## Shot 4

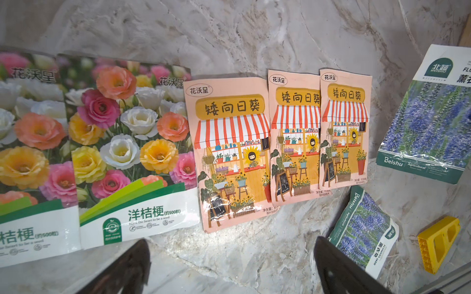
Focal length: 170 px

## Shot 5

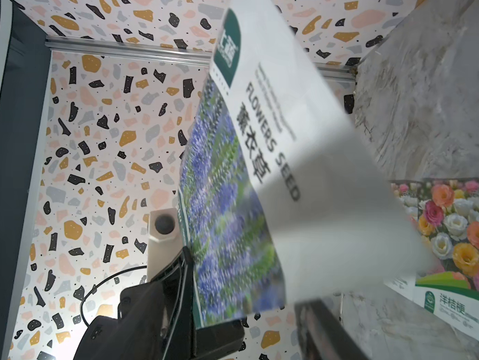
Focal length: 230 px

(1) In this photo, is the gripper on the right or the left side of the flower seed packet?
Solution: left
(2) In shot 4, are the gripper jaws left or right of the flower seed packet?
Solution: right
